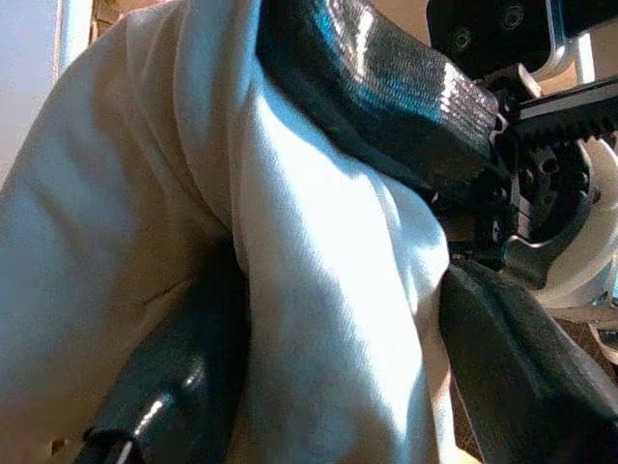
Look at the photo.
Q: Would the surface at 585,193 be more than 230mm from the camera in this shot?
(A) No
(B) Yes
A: A
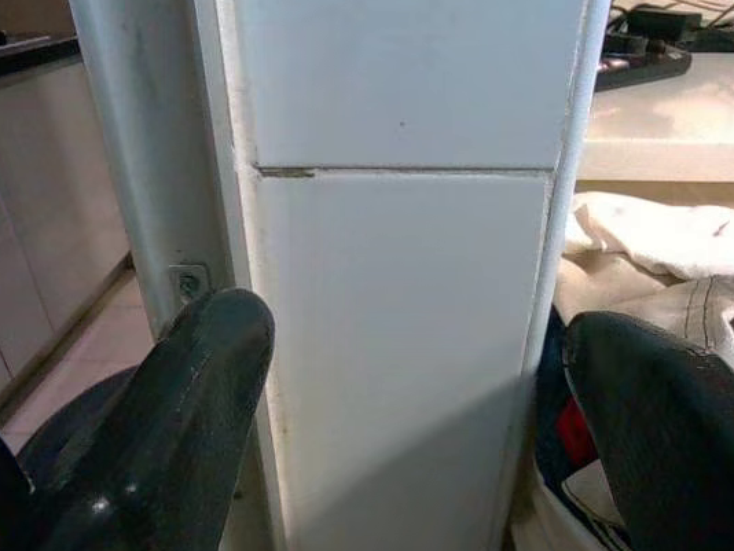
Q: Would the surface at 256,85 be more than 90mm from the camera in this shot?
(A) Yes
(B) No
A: A
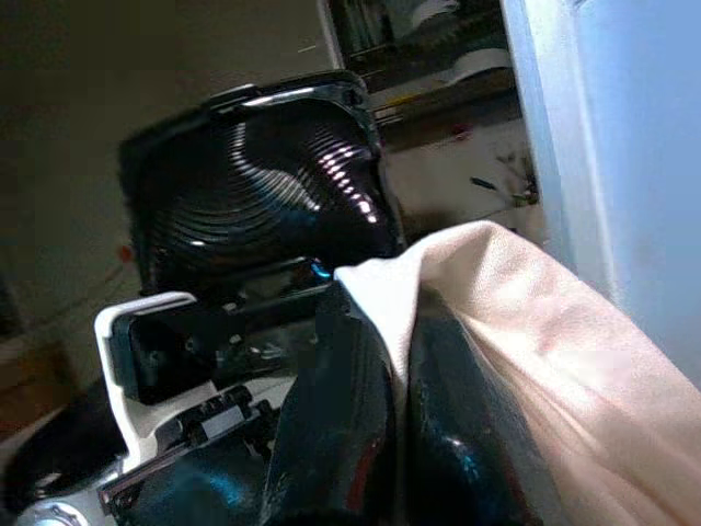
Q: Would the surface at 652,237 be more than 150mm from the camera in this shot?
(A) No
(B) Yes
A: B
